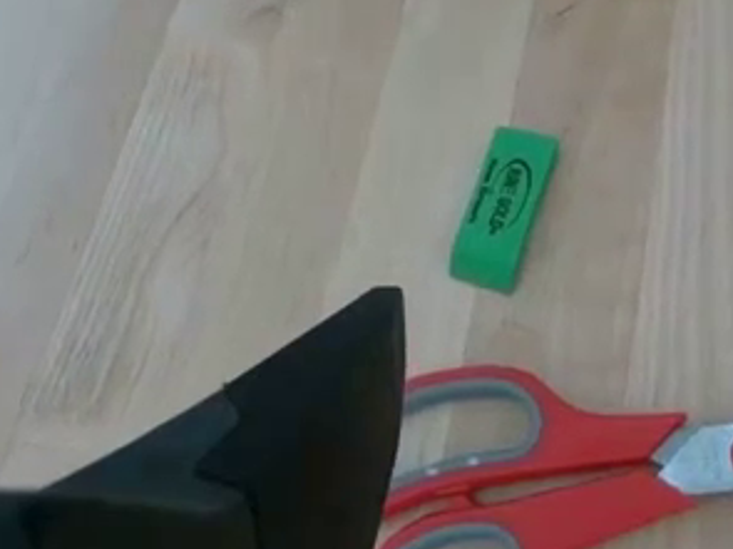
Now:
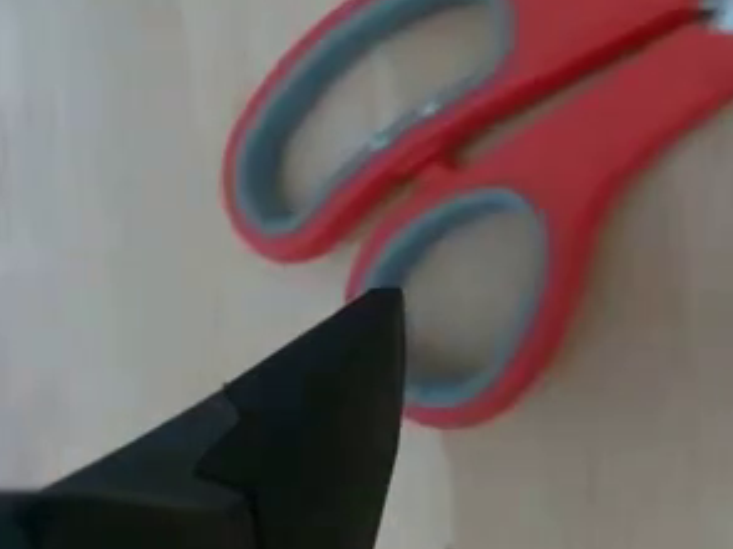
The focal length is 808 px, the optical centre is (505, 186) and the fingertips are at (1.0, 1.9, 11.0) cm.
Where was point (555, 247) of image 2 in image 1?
out of view
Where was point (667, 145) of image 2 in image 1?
[611, 539]
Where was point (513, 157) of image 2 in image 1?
[514, 511]
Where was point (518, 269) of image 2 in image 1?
out of view
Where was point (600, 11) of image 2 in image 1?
[594, 440]
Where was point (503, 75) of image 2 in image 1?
[524, 458]
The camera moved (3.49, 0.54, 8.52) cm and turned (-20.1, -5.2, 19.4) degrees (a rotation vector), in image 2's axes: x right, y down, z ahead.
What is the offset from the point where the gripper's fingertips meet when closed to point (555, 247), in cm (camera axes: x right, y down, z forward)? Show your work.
In image 1: out of view, so can't triangulate
Estimated depth ~ 13.0 cm
Right of the camera = (x - centre x) * depth / focal length = (555 - 505) * 13.0 / 808 = 0.8 cm
Down from the camera = (y - centre y) * depth / focal length = (247 - 186) * 13.0 / 808 = 1.0 cm
From the fingertips = (right, down, depth) - fingertips = (0.8, 1.0, 13.0) - (1.0, 1.9, 11.0) = (-0.2, -0.9, 2.0) cm
Is that point where the fingertips would close? no
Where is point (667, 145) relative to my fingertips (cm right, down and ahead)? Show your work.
In image 1: (611, 539)
Lens distortion: small
With the camera's turn undone = (611, 539) rotated by (20.1, 5.2, -19.4) degrees = (735, 181)
Shift in x = 735 - 667 = 68 px
Pixels from centre = 735 - 505 = 230 px
Depth = (focal length * move right - pixels from centre * move ahead) / shift = (808 * 3.49 - 230 * 8.52) / 68 = (2819.92 - 1959.6) / 68 = 860.32 / 68 = 12.7 cm
Right of the camera = (x - centre x) * depth / focal length = (667 - 505) * 12.7 / 808 = 2.5 cm
Down from the camera = (y - centre y) * depth / focal length = (145 - 186) * 12.7 / 808 = -0.6 cm
From the fingertips = (right, down, depth) - fingertips = (2.5, -0.6, 12.7) - (1.0, 1.9, 11.0) = (1.5, -2.5, 1.7) cm
Is that point where the fingertips would close? no
